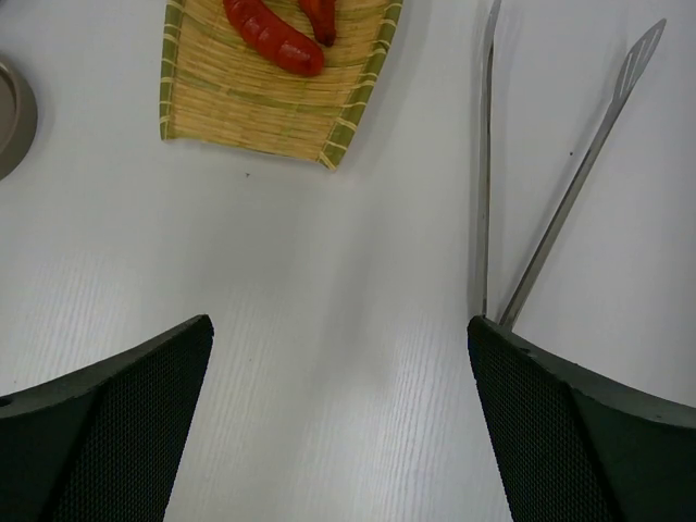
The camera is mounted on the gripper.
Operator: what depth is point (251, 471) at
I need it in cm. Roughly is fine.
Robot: 29 centimetres, roughly.
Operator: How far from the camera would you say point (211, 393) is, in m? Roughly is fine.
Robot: Somewhere near 0.30 metres.
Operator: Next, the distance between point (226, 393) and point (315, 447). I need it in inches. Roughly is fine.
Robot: My estimate is 3 inches.
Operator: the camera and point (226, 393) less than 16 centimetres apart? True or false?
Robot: false
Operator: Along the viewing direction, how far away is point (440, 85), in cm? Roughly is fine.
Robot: 33 centimetres or so.
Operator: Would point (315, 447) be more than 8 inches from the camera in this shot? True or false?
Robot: true
